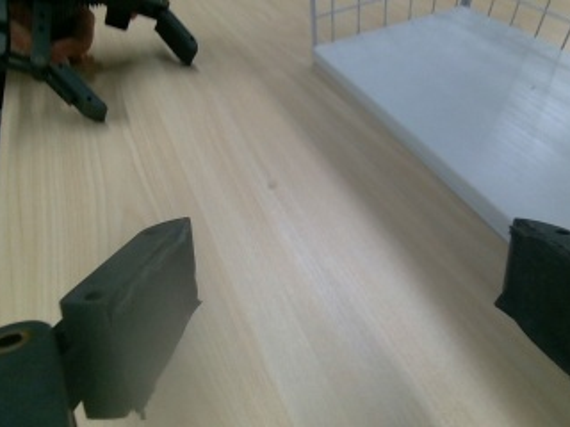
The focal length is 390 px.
3D distance between the surface at <545, 68> and the surface at <120, 346> (cm)	31.2
the surface at <309, 298> camera depth (cm)	17.5
the surface at <419, 95> camera depth (cm)	25.1
closest between the surface at <120, 346> and the surface at <430, 38>	surface at <120, 346>
the surface at <285, 123> distance from viewpoint (cm)	26.7
depth of the surface at <442, 43> (cm)	29.4
the surface at <545, 68> depth value (cm)	25.9
